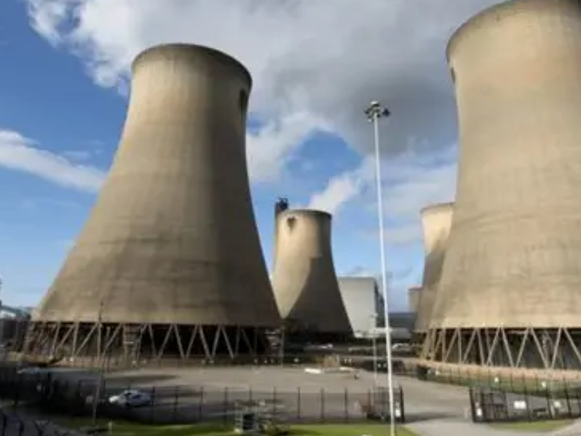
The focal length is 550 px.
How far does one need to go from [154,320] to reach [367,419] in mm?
20923

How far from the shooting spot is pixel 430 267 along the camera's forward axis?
6716 centimetres

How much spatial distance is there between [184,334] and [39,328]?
10924mm

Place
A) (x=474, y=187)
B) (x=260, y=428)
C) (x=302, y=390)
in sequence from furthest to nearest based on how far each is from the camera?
(x=474, y=187), (x=302, y=390), (x=260, y=428)

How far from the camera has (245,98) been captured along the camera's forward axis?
49.8 metres

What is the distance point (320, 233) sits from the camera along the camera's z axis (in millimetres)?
75129

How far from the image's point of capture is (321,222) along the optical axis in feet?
248

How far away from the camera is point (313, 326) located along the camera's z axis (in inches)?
2863

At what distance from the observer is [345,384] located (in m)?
32.4

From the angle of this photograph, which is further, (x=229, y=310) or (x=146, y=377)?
(x=229, y=310)

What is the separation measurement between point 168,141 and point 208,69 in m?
7.14

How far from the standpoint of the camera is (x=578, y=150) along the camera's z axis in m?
32.3

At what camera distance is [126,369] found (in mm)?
36301

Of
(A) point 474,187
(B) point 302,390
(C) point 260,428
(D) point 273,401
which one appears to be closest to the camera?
(C) point 260,428

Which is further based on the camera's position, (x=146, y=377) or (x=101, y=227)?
(x=101, y=227)

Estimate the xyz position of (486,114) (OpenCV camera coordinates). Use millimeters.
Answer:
(13112, -6968, 36711)

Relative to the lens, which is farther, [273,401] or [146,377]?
[146,377]

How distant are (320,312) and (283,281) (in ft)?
22.1

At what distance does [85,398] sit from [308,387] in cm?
1194

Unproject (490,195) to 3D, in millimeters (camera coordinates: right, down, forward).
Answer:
(12619, -1416, 34644)

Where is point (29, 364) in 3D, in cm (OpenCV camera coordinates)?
(-1767, 992, 3792)

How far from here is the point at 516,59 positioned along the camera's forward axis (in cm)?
3571

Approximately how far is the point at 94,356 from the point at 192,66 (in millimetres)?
22900
